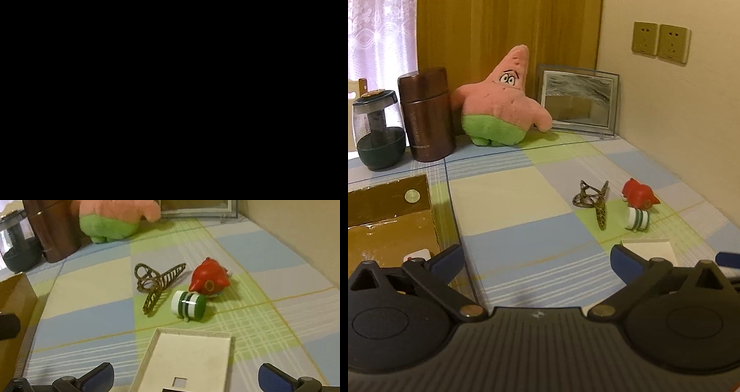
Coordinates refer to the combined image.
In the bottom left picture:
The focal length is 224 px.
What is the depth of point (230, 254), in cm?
38.3
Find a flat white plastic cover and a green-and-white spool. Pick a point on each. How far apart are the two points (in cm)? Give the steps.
Flat white plastic cover: at (187, 353), depth ≈ 23.4 cm
Green-and-white spool: at (189, 306), depth ≈ 25.4 cm
Gap across the image ≈ 4.9 cm
Depth gap = 25.4 - 23.4 = 2.0 cm
Total distance = √(gap across the image² + depth gap²) = √(4.9² + 2.0²) = 5.3 cm
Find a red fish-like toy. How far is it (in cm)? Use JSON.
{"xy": [210, 281], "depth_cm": 26.8}
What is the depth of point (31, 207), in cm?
40.1
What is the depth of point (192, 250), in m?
0.410
